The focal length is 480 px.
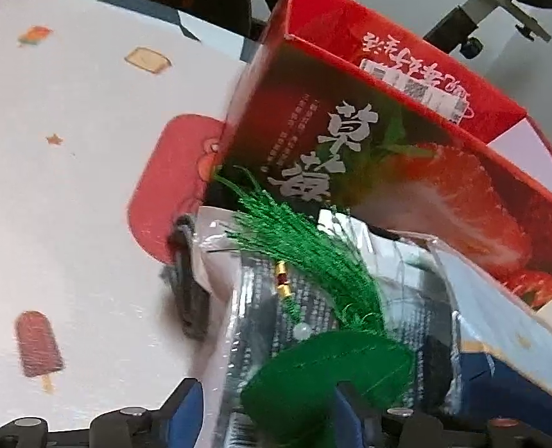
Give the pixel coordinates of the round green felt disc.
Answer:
(326, 383)

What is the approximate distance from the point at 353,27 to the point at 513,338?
329 millimetres

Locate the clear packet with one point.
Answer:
(274,345)

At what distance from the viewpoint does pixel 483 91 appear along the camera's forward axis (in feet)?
1.55

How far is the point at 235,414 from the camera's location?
0.589ft

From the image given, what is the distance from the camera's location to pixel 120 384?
0.690 feet

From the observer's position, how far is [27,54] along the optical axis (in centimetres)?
36.0

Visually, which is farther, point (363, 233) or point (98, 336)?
point (363, 233)

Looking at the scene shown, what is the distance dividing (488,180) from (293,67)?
0.476ft

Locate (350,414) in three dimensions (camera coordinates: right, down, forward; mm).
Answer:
(18, 46, 109)

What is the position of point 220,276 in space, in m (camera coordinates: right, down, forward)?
(-0.025, 0.024, 0.216)

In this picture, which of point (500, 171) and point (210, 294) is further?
point (500, 171)

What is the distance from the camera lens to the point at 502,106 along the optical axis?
1.573 ft

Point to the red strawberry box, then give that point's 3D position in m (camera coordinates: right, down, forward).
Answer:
(402, 145), at (0.077, -0.049, 0.286)

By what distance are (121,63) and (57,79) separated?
0.07 metres

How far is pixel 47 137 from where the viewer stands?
0.30 m

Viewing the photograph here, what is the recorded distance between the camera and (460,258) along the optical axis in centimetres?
29.0

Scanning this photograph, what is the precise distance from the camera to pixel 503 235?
12.65 inches

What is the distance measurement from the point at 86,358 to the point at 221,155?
0.16 metres

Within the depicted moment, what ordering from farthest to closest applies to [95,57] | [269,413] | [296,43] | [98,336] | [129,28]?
[129,28], [95,57], [296,43], [98,336], [269,413]
